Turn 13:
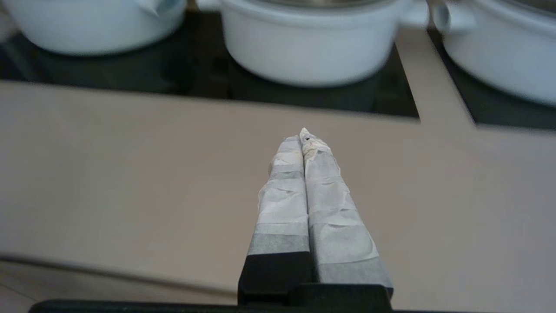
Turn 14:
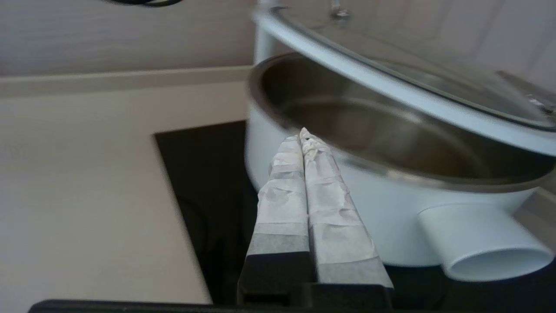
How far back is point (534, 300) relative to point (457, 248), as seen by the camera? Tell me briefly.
The extra depth of point (534, 300) over point (457, 248) is 0.079 m.
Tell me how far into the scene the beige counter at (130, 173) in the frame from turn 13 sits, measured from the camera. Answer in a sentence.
The beige counter at (130, 173) in the frame from turn 13 is at a depth of 0.344 m.
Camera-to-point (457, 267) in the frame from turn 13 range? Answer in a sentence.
The distance from the camera to point (457, 267) in the frame from turn 13 is 0.267 m.
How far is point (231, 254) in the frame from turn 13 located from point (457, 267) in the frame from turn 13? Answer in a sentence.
The direct distance between point (231, 254) in the frame from turn 13 and point (457, 267) in the frame from turn 13 works out to 0.219 m.
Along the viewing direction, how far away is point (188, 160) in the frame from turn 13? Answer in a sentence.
Measured from the camera, point (188, 160) in the frame from turn 13 is 0.359 m away.
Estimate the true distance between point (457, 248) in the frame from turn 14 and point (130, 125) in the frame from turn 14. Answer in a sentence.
The 3D distance between point (457, 248) in the frame from turn 14 and point (130, 125) in the frame from turn 14 comes to 0.426 m.
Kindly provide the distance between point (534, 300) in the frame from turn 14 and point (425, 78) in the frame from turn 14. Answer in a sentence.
Taking depth into account, point (534, 300) in the frame from turn 14 and point (425, 78) in the frame from turn 14 are 0.292 m apart.
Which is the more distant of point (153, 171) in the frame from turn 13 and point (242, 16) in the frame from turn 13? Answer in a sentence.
Comparing point (242, 16) in the frame from turn 13 and point (153, 171) in the frame from turn 13, the more distant object is point (242, 16) in the frame from turn 13.
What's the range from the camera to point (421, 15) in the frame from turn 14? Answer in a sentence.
From the look of it, point (421, 15) in the frame from turn 14 is 0.501 m from the camera.
